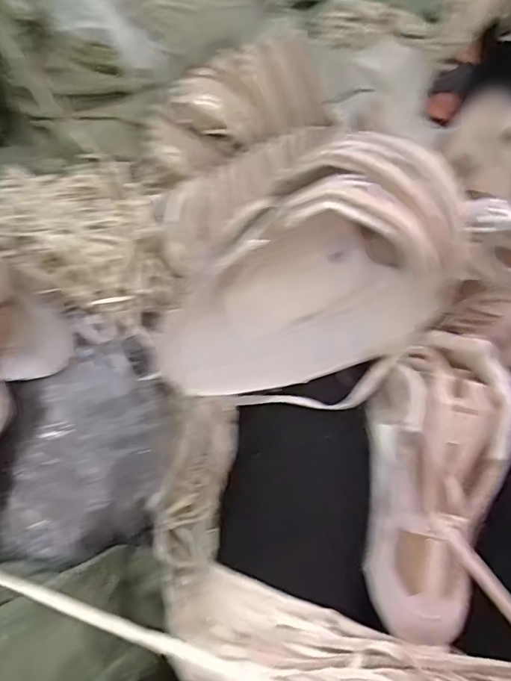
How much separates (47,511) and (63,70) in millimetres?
735

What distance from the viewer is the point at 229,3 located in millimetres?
1117

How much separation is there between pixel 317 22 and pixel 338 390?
1054mm

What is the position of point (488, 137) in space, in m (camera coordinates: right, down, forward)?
(0.192, -0.167, 0.397)

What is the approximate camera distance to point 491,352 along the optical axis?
1.365ft

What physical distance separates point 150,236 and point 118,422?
0.988ft

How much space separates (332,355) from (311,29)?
39.63 inches

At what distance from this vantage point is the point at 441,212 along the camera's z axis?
0.367m

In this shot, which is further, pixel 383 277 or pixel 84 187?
pixel 84 187

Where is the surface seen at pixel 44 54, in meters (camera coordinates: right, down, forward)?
(-0.368, -0.500, 0.842)

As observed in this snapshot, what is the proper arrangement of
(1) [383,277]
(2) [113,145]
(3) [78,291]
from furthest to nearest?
(2) [113,145] → (3) [78,291] → (1) [383,277]

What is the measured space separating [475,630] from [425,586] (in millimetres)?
64

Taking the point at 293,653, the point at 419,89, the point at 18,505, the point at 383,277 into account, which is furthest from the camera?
the point at 419,89

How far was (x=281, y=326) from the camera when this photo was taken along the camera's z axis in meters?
0.412

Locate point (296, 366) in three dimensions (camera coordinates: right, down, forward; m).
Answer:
(0.035, 0.022, 0.414)

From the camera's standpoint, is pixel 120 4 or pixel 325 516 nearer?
pixel 325 516

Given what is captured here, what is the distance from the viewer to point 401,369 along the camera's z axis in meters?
0.392

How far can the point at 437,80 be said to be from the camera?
1059 millimetres

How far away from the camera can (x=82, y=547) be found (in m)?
0.626

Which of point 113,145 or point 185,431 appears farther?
point 113,145

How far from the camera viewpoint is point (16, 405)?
65.0 centimetres

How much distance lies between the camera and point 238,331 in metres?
0.406

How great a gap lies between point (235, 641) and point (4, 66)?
37.77 inches
